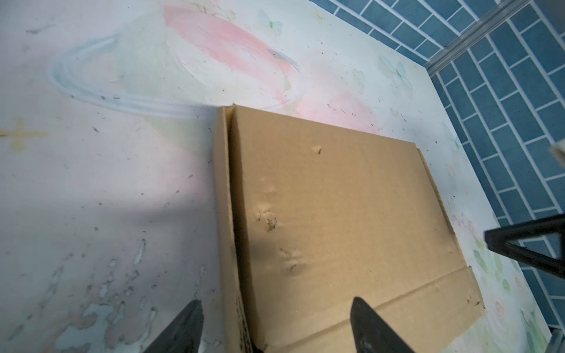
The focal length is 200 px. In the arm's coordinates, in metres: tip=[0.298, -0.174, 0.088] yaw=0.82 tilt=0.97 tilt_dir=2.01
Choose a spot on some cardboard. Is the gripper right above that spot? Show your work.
Cardboard: at (334, 228)
Going straight down, the gripper lands at: (250, 303)
Error right in the picture ≈ 0.070 m
Error up in the picture ≈ 0.049 m
Picture right, in the arm's axes = (cos(yaw), sin(yaw)) = (cos(0.82), sin(0.82)) = (0.682, 0.731)
Picture up, in the arm's axes = (-sin(yaw), cos(yaw)) = (-0.731, 0.682)
Move = error right * picture right + error up * picture up = 0.070 * (0.682, 0.731) + 0.049 * (-0.731, 0.682) = (0.012, 0.085) m
New position = tip + move = (0.298, -0.174) + (0.012, 0.085) = (0.310, -0.089) m
Distance to move = sqrt(0.012^2 + 0.085^2) = 0.086 m
Lined up (within 0.02 m)? 0.086 >= 0.02, so no
